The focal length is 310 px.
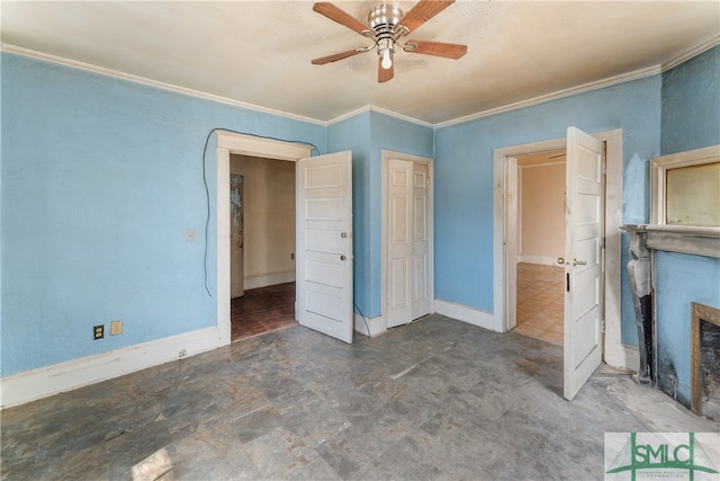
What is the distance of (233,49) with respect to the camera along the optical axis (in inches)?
88.3

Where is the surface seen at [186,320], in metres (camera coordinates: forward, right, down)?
(3.04, -1.71, 0.79)

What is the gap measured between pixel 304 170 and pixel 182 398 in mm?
2549

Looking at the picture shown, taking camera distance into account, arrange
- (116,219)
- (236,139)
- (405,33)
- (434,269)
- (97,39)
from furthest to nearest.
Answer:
(434,269) > (236,139) > (116,219) > (97,39) > (405,33)

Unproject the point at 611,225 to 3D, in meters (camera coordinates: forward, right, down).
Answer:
(2.72, 2.22, -0.13)

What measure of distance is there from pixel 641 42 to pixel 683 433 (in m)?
2.59

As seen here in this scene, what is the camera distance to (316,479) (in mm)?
1613

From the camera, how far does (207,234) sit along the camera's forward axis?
3141mm

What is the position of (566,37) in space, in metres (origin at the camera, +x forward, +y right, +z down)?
(2.11, 1.41, -1.38)

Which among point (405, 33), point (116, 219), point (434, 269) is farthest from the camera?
point (434, 269)

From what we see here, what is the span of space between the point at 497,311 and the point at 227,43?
3.64m

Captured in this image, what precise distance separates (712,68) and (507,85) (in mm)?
1312

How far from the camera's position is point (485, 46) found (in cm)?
221

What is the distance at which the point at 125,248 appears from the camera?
270cm

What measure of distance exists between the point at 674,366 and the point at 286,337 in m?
3.38

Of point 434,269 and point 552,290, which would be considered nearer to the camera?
point 434,269

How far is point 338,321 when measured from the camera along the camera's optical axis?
3391 millimetres

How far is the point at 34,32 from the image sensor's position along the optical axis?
2.04 meters

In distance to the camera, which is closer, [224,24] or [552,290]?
[224,24]

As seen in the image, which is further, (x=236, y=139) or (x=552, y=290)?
(x=552, y=290)

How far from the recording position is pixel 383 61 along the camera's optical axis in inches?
72.8

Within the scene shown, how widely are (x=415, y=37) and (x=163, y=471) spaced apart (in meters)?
3.05

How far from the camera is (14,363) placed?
2285 mm
